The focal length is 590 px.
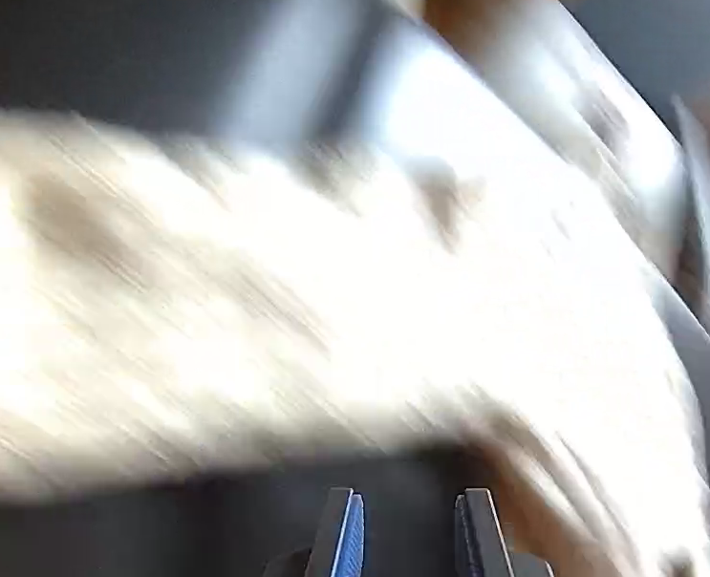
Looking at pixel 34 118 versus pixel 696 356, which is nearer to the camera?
pixel 34 118

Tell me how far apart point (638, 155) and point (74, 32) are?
87.8 cm

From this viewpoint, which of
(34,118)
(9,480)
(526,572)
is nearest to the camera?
(526,572)

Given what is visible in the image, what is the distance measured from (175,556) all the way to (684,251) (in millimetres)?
929

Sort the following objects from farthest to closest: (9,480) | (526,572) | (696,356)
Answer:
(696,356) > (9,480) > (526,572)

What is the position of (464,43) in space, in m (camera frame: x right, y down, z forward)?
(0.141, -0.333, 0.734)

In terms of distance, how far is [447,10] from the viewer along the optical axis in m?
0.77

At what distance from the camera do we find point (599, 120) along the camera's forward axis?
0.82 metres

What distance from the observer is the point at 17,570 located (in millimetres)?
150

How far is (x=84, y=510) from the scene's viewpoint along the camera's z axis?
0.17 m

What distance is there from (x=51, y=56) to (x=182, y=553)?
0.678 ft

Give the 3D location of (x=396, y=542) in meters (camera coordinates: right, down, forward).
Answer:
(0.016, 0.109, 0.236)

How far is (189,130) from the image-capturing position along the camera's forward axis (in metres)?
0.25

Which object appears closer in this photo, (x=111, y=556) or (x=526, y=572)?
(x=526, y=572)

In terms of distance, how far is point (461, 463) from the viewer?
270 mm

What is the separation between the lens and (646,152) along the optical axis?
88.1 centimetres

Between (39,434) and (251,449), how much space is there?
3.12 inches

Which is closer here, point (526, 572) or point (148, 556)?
point (526, 572)

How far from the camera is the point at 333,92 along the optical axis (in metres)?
0.32

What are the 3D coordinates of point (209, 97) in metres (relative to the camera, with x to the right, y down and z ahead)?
(-0.070, -0.091, 0.263)

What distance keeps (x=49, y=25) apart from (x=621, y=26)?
981mm

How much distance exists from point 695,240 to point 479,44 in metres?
0.47

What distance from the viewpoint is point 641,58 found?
947 millimetres
